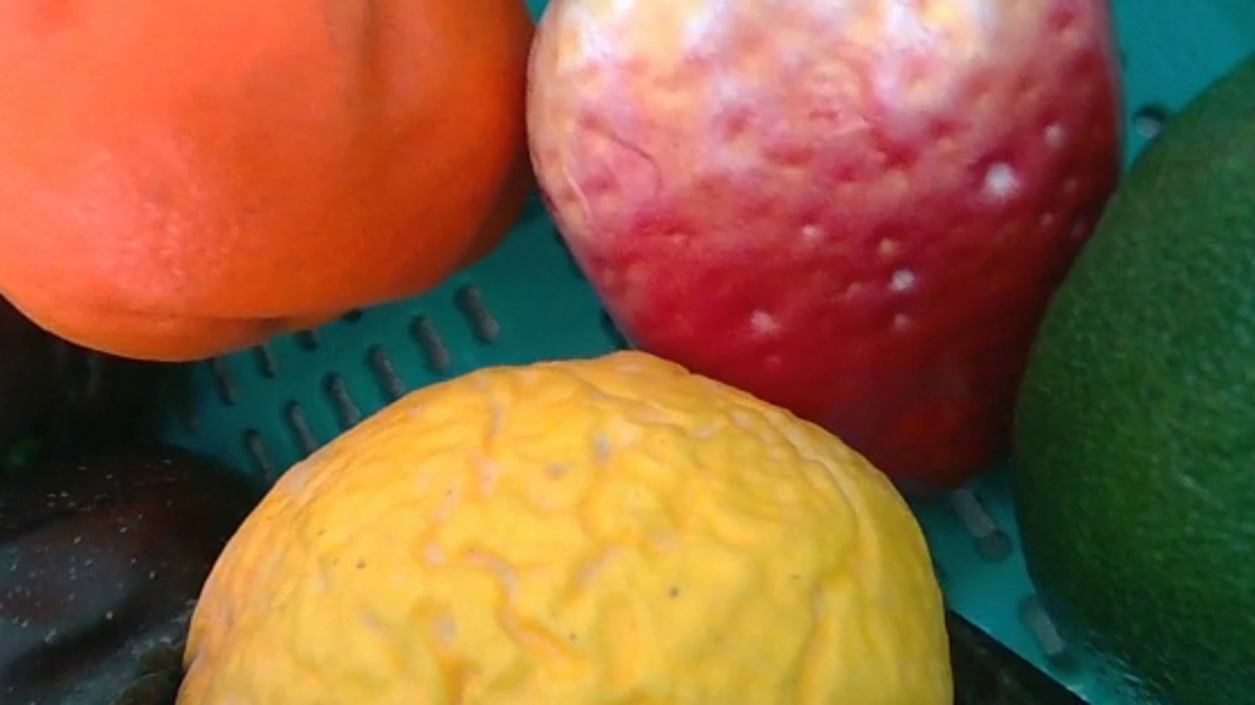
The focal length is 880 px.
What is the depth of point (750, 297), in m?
0.085
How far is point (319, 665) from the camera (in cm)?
6.5
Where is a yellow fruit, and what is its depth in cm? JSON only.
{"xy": [598, 614], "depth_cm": 6.2}
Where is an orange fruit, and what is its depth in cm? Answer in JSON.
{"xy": [194, 37], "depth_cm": 8.0}
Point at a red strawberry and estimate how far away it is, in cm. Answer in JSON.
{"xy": [822, 115], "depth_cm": 7.4}
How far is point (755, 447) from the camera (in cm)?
7.5
